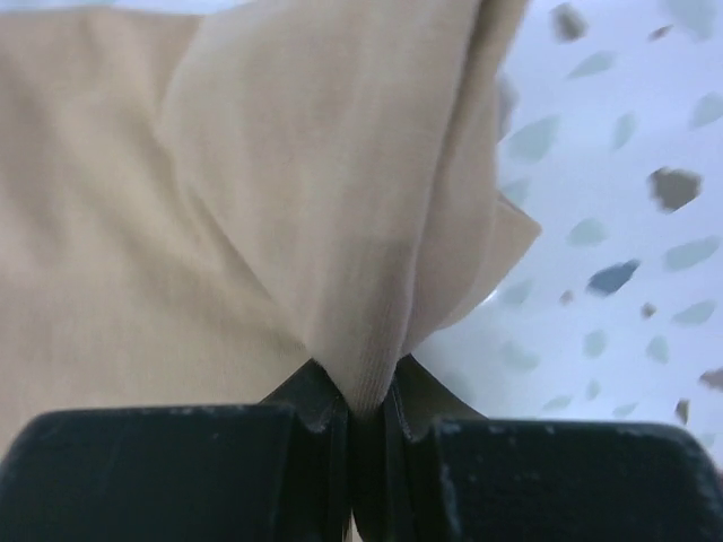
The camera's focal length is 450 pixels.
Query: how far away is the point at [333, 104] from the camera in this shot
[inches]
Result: 5
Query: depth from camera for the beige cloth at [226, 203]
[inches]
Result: 6
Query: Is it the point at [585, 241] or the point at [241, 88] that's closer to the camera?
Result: point at [241, 88]
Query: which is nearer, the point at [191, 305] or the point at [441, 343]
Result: point at [191, 305]
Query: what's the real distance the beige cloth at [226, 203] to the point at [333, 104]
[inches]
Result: 2
